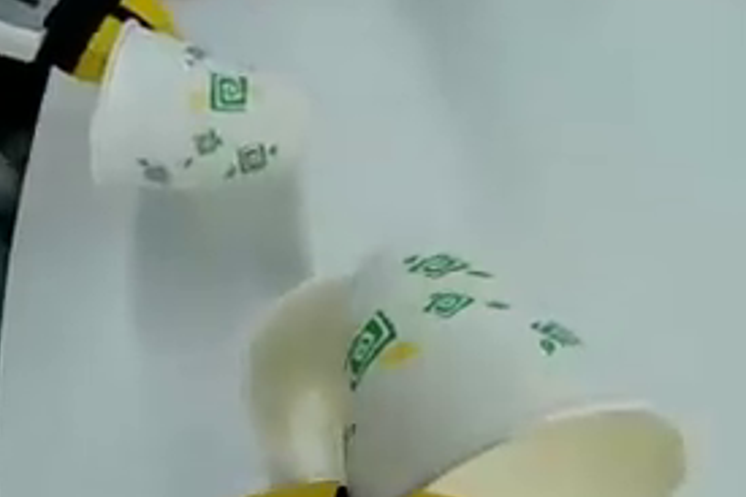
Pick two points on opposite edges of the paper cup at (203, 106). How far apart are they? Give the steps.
True span ≈ 5.2 cm
Edge pixels: (183, 188), (216, 59)
Apparent span = √((216 − 183)² + (188 − 59)²) = 133 px
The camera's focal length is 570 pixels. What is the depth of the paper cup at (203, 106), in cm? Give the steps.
Depth = focal length × true span / apparent span = 570 × 5.2 / 133 = 22.3 cm
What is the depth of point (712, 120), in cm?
40.0
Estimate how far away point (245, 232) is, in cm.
31.4
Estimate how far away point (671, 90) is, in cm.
41.3
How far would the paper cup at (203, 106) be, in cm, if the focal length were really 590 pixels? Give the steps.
Depth = focal length × true span / apparent span = 590 × 5.2 / 133 = 23.1 cm
